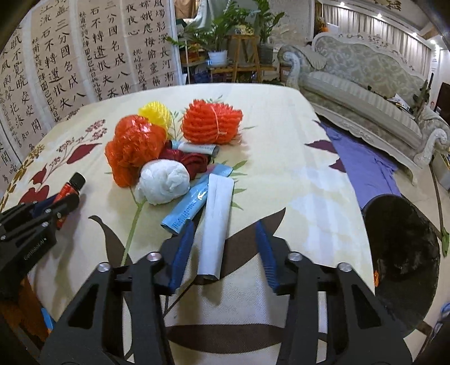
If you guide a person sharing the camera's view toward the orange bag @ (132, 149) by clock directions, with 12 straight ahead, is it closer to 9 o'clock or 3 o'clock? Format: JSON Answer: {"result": "9 o'clock"}
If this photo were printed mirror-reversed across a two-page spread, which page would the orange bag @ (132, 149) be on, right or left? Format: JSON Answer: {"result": "right"}
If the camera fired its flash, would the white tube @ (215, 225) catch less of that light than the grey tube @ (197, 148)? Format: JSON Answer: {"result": "no"}
